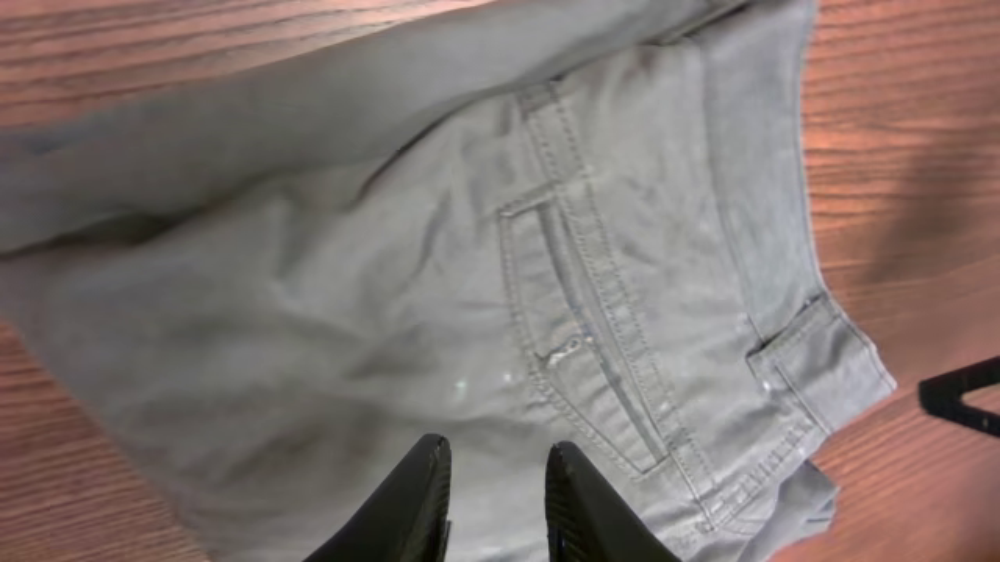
### In gripper-forward terms, how far away is the grey cloth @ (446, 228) from the tips (cm)? A rough figure will do. Answer in a sentence.
That'd be 11 cm.

### sideways move needed to align with the grey cloth (cm)? A rough figure will do. Tell me briefly.
2 cm to the left, roughly.

